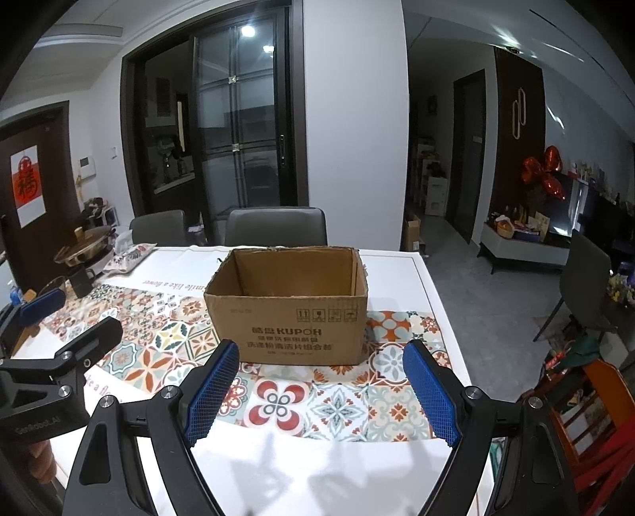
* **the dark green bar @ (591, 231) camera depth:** not in view
* **nearer to lens (the spot at pixel (458, 355) / the spot at pixel (255, 68)):** the spot at pixel (458, 355)
* **pixel of the open cardboard box:** (286, 313)
